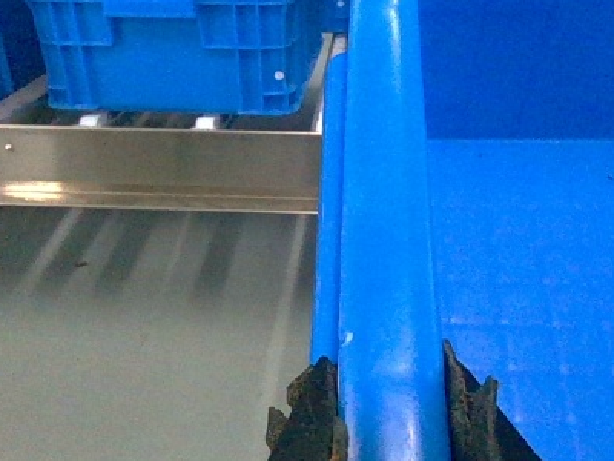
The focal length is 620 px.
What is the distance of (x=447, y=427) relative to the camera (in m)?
0.085

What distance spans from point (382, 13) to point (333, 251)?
62mm

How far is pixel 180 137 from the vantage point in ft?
2.287

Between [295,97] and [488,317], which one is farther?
[295,97]

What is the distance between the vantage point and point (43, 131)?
2.331 feet

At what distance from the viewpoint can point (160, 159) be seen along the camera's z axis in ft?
2.320

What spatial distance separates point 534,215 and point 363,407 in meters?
0.230

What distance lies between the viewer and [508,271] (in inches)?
10.88

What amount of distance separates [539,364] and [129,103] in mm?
666

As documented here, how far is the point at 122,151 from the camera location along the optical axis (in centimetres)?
70.7

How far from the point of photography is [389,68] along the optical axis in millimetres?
132

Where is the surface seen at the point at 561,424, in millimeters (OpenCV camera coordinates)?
(98, 75, 233)

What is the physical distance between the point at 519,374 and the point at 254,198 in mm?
504

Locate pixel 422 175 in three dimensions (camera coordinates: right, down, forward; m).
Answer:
(0.022, -0.010, 0.116)

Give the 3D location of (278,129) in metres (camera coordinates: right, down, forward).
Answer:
(-0.034, -0.124, 0.762)

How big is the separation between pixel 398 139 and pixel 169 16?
0.649 m

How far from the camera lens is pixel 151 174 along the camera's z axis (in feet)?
2.360

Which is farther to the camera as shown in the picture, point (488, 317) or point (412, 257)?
point (488, 317)

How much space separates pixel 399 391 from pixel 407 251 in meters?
0.026

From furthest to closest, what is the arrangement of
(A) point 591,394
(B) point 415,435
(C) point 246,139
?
(C) point 246,139, (A) point 591,394, (B) point 415,435

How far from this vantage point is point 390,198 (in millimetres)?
108

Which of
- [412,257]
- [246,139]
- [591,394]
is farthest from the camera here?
[246,139]

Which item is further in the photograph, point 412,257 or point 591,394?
point 591,394
